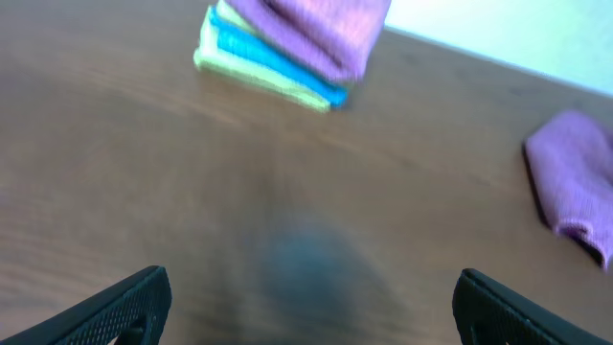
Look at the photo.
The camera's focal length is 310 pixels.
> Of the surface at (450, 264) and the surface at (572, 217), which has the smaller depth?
the surface at (450, 264)
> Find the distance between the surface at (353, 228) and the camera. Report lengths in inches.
10.4 inches
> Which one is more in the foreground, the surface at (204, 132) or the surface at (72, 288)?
the surface at (72, 288)
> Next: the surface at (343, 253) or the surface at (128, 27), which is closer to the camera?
the surface at (343, 253)
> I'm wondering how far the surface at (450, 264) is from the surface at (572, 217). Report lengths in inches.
6.3 inches
